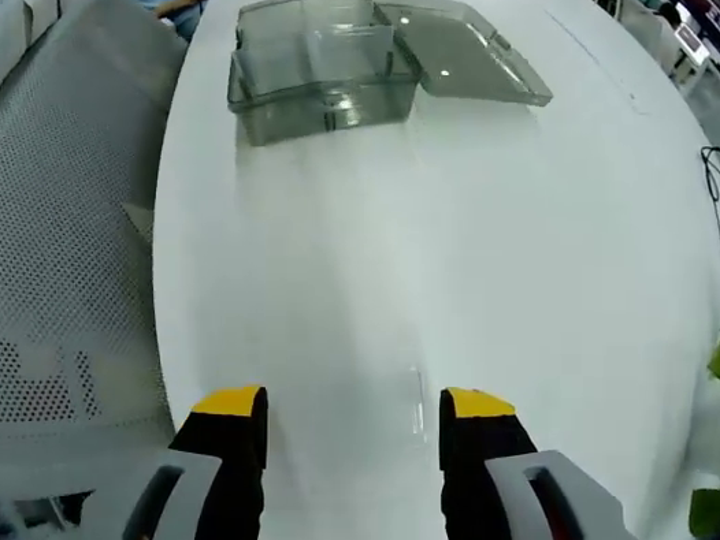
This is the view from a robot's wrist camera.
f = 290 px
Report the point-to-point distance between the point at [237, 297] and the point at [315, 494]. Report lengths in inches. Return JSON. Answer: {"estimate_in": 4.8}
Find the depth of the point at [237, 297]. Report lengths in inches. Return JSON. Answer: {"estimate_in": 5.9}
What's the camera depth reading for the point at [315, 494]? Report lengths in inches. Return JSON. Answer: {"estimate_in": 4.9}
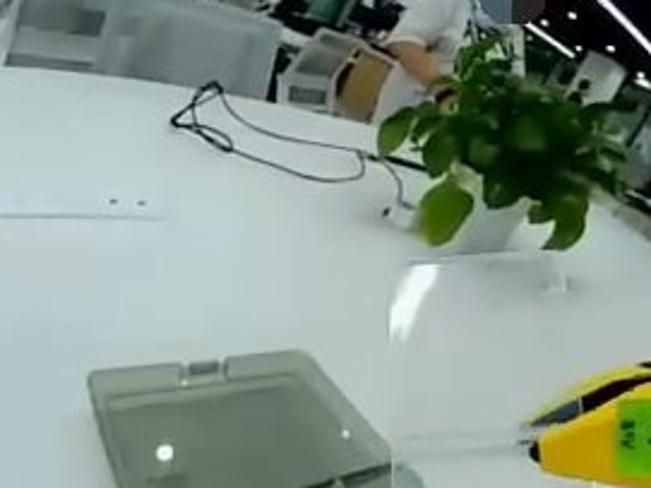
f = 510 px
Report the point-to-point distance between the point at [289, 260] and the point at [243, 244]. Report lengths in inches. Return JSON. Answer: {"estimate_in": 2.1}
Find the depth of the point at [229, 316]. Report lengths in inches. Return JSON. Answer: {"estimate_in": 16.8}
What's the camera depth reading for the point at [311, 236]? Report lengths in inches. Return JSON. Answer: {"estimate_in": 24.2}
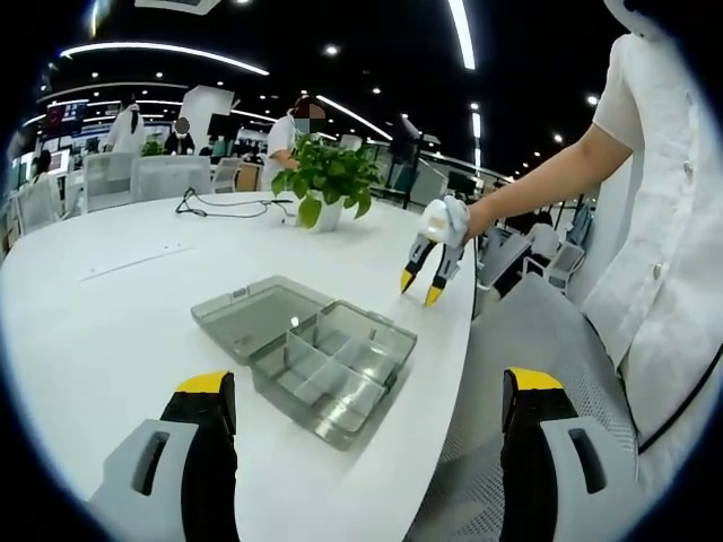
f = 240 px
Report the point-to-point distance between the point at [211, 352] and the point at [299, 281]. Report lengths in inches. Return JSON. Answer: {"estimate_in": 8.9}
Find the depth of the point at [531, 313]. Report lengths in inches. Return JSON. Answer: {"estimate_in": 11.2}
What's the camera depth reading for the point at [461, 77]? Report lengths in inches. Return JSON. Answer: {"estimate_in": 100.8}
